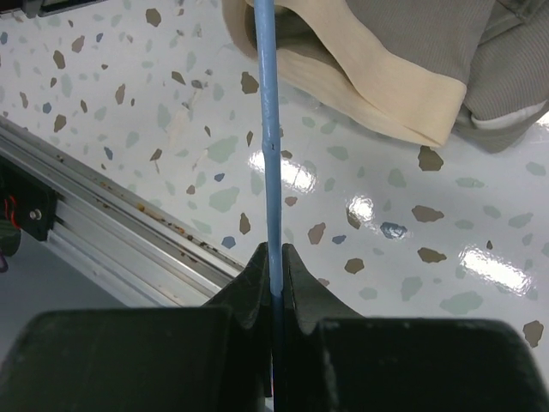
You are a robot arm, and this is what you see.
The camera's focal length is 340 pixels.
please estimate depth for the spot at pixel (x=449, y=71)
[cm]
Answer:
Approximately 19.3 cm
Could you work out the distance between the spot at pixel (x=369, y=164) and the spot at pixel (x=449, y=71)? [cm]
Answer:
Approximately 8.0 cm
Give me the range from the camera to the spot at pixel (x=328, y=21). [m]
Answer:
Approximately 0.187 m
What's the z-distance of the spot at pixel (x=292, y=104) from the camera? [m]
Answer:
Approximately 0.265 m
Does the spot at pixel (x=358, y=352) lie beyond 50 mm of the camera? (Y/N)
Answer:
N
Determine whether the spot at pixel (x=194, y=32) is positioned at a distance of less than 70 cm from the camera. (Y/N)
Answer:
Y
